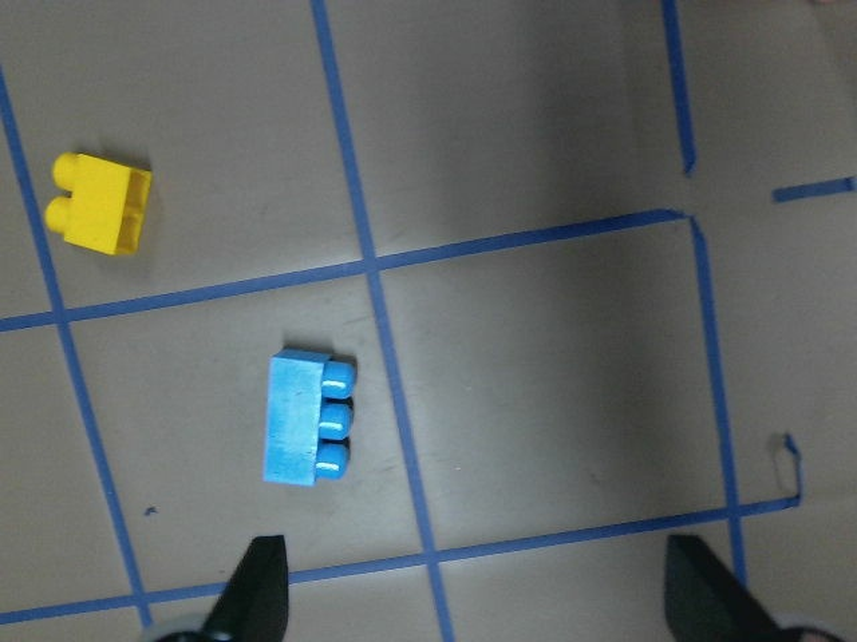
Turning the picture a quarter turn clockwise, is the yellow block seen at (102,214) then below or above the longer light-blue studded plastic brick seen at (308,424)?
above
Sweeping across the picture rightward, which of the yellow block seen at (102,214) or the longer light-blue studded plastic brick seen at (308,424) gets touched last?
the longer light-blue studded plastic brick
